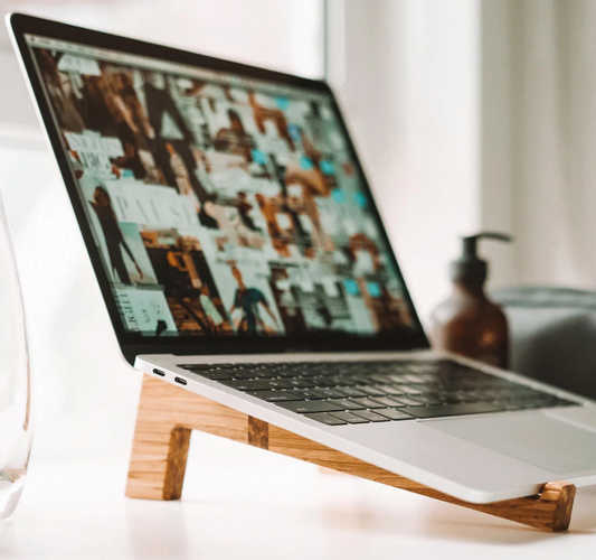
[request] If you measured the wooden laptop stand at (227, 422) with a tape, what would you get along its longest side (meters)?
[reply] 0.250 meters.
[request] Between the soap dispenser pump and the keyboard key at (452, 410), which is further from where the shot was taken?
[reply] The soap dispenser pump.
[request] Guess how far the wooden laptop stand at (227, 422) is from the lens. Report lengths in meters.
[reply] 0.667 meters.
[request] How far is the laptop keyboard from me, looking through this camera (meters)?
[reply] 0.713 meters.
